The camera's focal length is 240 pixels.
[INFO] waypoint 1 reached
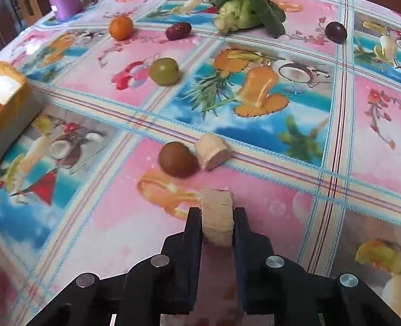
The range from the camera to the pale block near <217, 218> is 10.8 cm.
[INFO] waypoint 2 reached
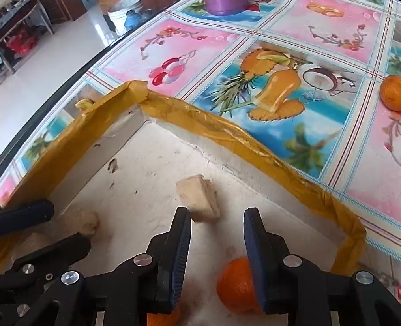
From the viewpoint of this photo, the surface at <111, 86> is 25.3 cm away.
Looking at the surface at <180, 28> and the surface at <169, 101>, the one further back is the surface at <180, 28>.
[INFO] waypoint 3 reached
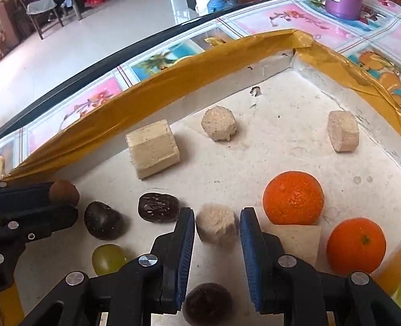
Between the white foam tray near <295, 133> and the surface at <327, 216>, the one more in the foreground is the surface at <327, 216>.
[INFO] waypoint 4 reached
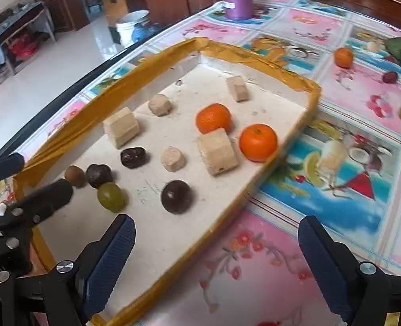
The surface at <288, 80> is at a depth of 24.5 cm.
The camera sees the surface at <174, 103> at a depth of 28.5 cm.
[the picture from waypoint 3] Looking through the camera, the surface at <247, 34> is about 26.9 cm away.
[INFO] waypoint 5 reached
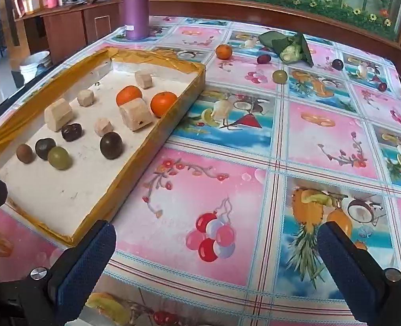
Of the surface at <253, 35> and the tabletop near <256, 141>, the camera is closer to the tabletop near <256, 141>.
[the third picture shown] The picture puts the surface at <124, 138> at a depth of 18.3 cm.
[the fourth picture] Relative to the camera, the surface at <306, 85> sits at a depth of 22.9 cm.
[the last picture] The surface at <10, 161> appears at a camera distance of 23.6 cm.
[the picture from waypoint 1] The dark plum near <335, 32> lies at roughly 21.8 cm from the camera.
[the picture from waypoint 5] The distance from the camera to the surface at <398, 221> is 19.3 cm.
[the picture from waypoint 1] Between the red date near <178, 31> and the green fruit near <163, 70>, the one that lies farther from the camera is the red date.
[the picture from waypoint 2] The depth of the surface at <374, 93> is 17.1 cm.
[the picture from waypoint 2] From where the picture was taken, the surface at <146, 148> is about 18.7 cm away.
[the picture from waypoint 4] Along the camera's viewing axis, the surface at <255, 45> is 35.4 cm out.
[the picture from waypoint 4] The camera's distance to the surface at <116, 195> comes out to 20.2 cm.
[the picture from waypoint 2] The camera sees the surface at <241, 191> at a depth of 15.3 cm.
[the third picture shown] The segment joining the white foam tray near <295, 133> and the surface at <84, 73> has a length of 26.0 cm.
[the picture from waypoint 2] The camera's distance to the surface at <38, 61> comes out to 230.2 cm.
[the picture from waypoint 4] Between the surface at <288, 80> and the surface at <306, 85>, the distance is 2.4 cm.
